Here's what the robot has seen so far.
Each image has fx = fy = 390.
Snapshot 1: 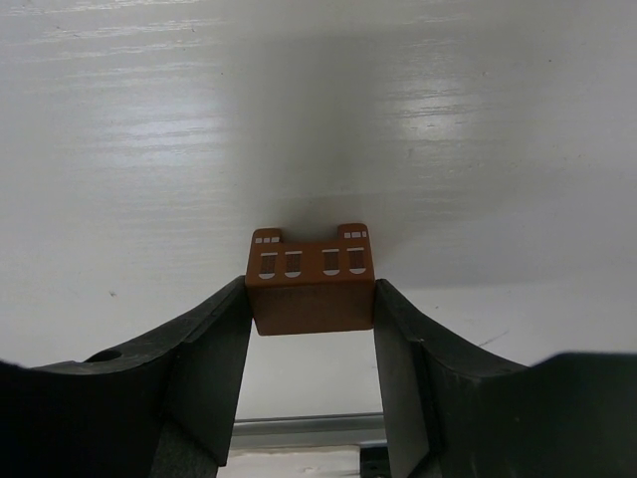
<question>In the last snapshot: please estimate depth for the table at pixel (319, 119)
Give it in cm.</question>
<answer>12.3 centimeters</answer>
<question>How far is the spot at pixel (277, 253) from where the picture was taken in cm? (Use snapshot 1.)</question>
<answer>14.2 centimeters</answer>
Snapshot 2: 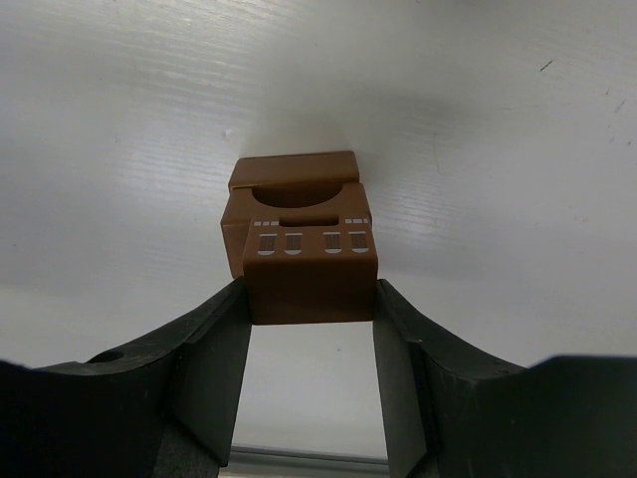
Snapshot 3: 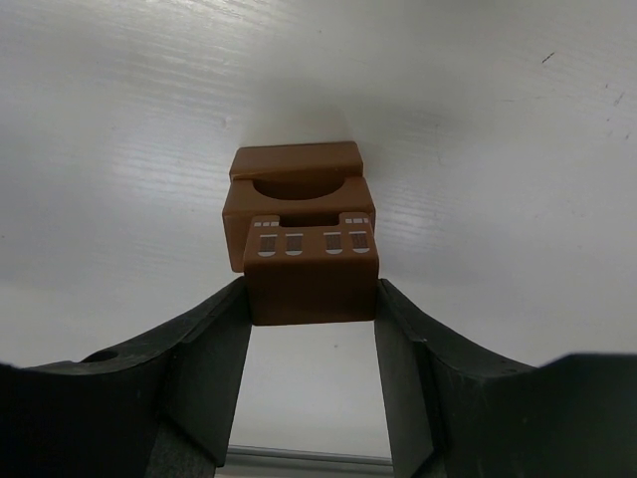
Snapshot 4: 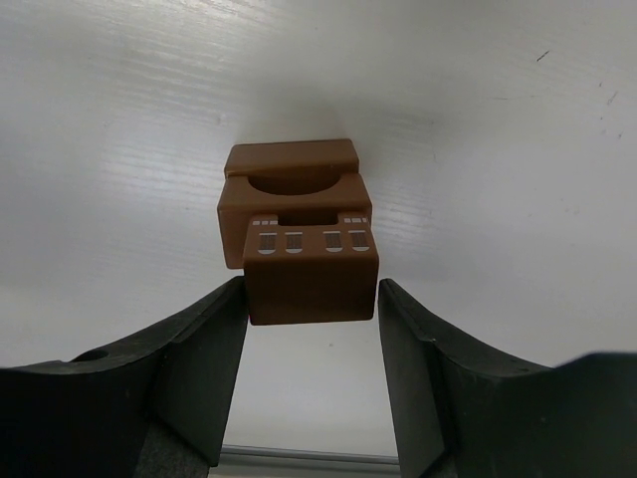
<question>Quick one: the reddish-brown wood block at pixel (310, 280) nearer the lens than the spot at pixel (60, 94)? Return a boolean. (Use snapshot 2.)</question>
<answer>true</answer>
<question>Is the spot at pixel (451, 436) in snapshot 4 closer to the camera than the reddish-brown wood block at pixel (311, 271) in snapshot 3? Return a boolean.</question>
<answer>true</answer>
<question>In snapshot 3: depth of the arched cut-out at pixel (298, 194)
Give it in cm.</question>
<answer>17.5 centimeters</answer>
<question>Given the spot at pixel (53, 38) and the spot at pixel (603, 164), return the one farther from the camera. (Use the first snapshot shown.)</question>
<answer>the spot at pixel (603, 164)</answer>
